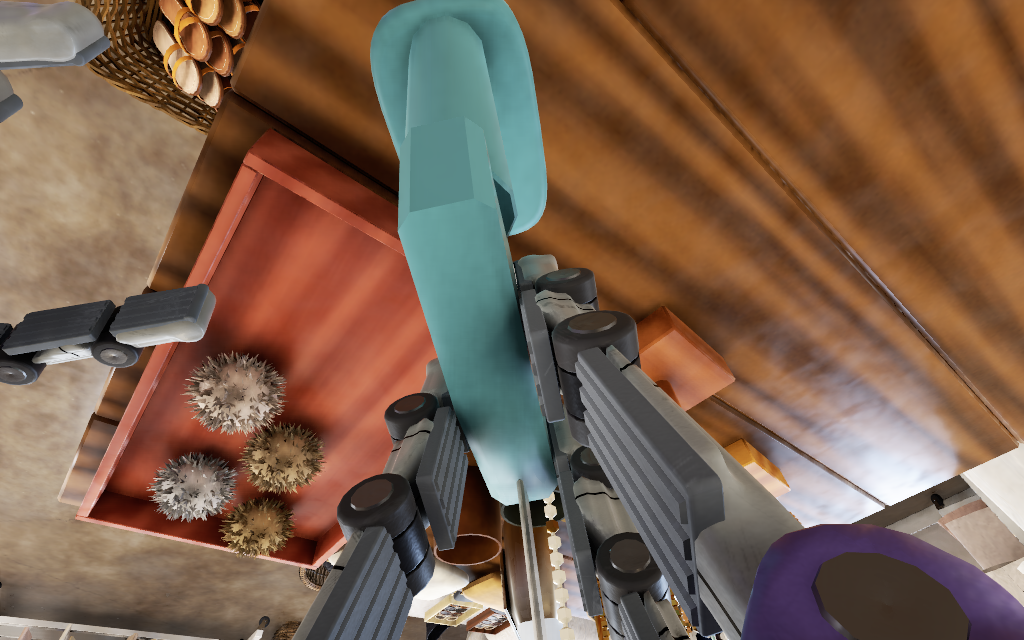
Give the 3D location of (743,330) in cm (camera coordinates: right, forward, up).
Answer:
(23.0, 47.4, -1.0)

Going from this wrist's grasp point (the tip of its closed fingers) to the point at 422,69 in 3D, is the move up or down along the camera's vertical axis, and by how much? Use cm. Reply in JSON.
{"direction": "up", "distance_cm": 11.0}

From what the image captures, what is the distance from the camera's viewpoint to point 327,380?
1.496ft

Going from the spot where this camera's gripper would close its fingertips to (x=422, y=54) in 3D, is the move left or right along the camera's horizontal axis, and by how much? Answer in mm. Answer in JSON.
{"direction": "left", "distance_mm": 30}

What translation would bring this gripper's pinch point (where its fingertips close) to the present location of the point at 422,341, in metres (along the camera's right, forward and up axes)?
(-0.079, 0.289, 0.005)

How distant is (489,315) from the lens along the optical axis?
0.111 meters

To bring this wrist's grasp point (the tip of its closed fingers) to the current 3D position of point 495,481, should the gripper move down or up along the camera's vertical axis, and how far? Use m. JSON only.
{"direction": "down", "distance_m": 0.025}

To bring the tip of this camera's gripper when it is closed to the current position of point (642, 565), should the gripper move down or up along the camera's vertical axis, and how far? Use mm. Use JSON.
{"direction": "down", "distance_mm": 27}

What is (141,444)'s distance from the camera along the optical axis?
0.492 metres

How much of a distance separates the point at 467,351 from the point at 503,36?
0.491 feet

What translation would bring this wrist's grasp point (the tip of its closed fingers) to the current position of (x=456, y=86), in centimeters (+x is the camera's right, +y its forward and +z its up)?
(-1.5, 0.3, 9.7)

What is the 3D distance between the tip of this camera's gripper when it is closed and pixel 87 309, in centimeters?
16.8

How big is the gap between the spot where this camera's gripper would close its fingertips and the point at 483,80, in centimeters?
10.9

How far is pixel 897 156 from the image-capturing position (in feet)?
1.205

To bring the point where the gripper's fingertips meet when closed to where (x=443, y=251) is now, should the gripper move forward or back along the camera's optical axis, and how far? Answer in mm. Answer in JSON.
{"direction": "back", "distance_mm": 41}

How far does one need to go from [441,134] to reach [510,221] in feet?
0.097

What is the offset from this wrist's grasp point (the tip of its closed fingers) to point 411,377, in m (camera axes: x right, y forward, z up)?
(-0.095, 0.318, -0.032)

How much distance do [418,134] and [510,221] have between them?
0.033 m

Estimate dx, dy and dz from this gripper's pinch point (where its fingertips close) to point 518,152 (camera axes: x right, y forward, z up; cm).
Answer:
(0.6, 8.6, 10.5)

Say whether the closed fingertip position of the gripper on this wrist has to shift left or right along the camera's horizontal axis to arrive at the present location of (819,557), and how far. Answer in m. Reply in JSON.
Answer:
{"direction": "right", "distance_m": 0.024}
